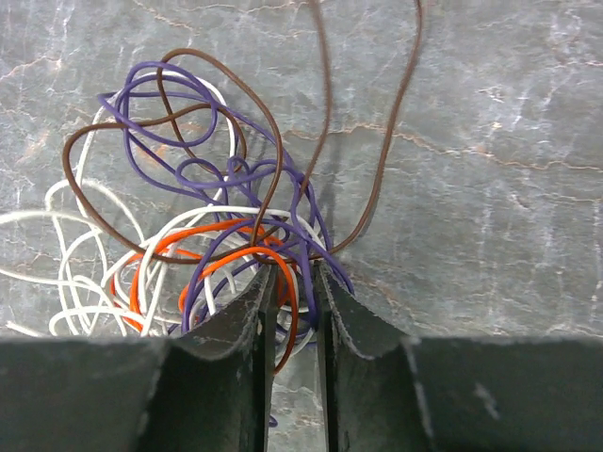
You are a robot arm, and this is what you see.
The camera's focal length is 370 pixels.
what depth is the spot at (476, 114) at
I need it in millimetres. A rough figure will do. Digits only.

140

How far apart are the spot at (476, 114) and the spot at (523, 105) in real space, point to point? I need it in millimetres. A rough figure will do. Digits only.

16

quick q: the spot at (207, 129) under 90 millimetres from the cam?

No.

